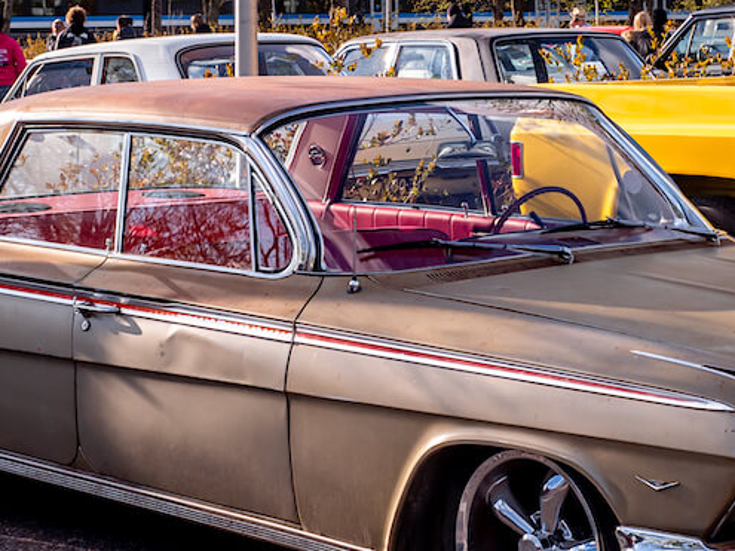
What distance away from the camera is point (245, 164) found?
5.24m

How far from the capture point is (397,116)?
18.1 ft

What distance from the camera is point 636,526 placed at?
4196mm

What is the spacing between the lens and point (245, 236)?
5181 mm

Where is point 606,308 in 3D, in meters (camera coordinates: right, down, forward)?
(0.61, 0.08, 4.64)

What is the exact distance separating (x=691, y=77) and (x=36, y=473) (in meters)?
7.98

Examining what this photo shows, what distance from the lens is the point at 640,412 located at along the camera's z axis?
4160 millimetres

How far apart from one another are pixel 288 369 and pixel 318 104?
930 mm

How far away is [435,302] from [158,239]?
1056 mm

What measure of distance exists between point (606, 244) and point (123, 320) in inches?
57.0

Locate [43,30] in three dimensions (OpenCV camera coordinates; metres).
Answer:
(-8.53, -6.46, 47.79)

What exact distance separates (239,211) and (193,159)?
273mm

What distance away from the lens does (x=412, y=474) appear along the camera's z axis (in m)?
4.62

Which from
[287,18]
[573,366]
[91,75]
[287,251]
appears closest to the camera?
[573,366]

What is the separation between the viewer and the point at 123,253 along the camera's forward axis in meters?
5.51

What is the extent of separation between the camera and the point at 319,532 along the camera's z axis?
4.88m

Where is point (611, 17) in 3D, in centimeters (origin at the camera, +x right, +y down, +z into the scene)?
(800, -848, 5896)

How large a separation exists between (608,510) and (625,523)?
125 millimetres

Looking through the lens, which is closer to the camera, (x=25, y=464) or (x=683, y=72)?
(x=25, y=464)

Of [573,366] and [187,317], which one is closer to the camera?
[573,366]

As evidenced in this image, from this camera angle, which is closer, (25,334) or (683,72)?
(25,334)

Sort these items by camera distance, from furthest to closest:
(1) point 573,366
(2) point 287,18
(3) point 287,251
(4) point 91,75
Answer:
1. (2) point 287,18
2. (4) point 91,75
3. (3) point 287,251
4. (1) point 573,366

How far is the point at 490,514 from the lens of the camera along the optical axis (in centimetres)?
460
